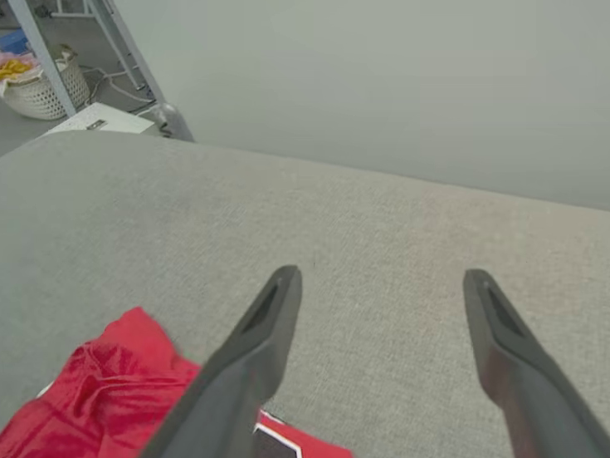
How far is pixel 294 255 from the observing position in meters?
0.373

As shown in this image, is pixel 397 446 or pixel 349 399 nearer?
pixel 397 446

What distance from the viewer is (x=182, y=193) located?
0.477 m

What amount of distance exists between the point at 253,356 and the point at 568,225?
364mm

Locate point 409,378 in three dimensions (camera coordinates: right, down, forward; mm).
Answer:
(72, 104, 273)

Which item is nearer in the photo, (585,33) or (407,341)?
(407,341)

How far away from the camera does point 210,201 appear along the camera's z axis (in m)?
0.456

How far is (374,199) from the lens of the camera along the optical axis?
0.415 metres

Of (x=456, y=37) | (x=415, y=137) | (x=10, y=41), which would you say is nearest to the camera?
(x=456, y=37)

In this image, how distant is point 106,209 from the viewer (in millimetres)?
481

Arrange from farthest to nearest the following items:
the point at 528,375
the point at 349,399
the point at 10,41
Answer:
the point at 10,41, the point at 349,399, the point at 528,375

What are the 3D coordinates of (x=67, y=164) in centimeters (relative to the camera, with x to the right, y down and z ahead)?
(-31.0, -8.3, 58.0)

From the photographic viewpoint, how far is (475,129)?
56.7cm

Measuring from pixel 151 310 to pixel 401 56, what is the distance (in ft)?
1.436

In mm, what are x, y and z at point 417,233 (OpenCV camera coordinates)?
(103, 5, 365)

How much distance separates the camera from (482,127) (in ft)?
1.832

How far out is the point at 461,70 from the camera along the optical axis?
1.691ft

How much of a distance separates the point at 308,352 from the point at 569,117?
448 mm

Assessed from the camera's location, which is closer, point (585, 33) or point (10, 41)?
point (585, 33)

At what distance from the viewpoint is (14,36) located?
1.639 m

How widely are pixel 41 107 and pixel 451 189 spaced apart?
5.051ft

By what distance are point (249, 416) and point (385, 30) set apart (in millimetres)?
554

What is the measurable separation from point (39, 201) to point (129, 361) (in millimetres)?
316
